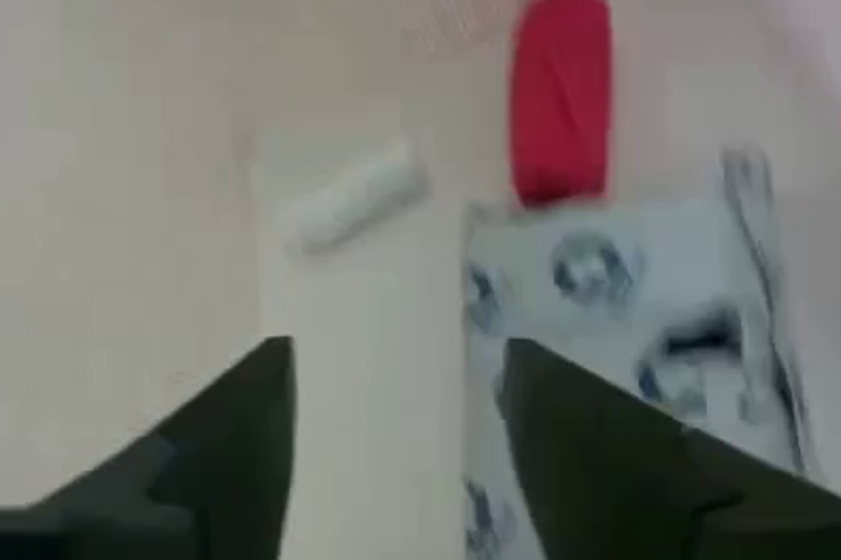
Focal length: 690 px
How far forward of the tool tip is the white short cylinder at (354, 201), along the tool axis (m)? 0.244m forward.
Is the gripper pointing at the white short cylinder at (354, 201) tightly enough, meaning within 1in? no
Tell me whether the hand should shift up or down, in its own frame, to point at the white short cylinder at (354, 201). Down.
